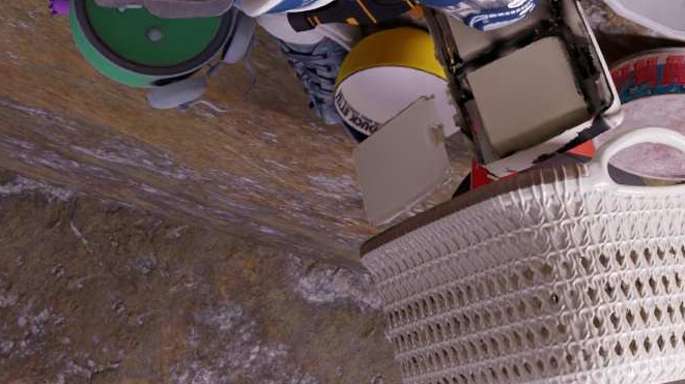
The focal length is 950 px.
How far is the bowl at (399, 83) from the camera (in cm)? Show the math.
Endpoints: (334, 83), (447, 83)
Physical span ≈ 9.7 cm
Span in pixels = 447 − 334 = 113 px
Distance from the camera = focal length × physical span ÷ span in pixels = 950 × 9.7 ÷ 113 = 81.5 cm
